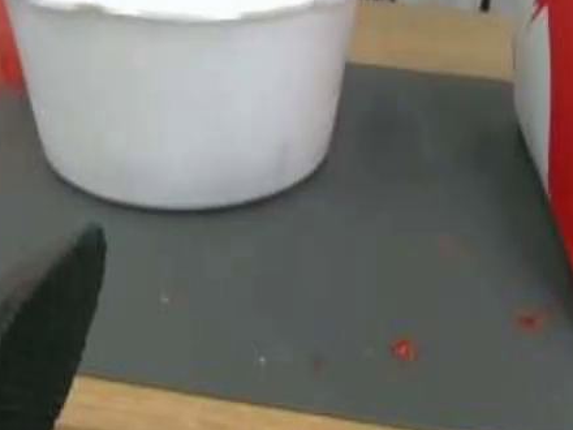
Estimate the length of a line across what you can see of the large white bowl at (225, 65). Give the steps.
Physical span ≈ 18.3 cm
Endpoints: (21, 65), (344, 65)
Apparent span = 344 - 21 = 323 px
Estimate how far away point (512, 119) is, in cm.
52.4
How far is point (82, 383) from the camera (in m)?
0.252
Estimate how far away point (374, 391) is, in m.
0.262
